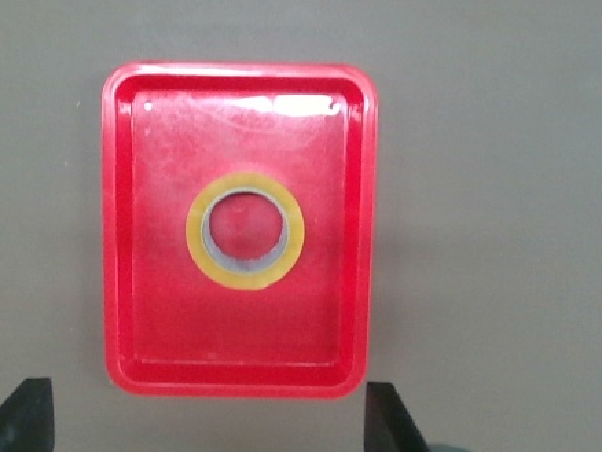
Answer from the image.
If I pad the canvas so the plain red tray @ <186, 127> ends up centred, which side needs the extra padding, left or right?
left
Where would you grab the plain red tray @ <186, 127>, its left or right side, to pull it in toward the middle of the image?
right
Which of the plain red tray @ <186, 127> or the tape @ <228, 271> would a compact lightbox more easily hold for photographing?
the tape
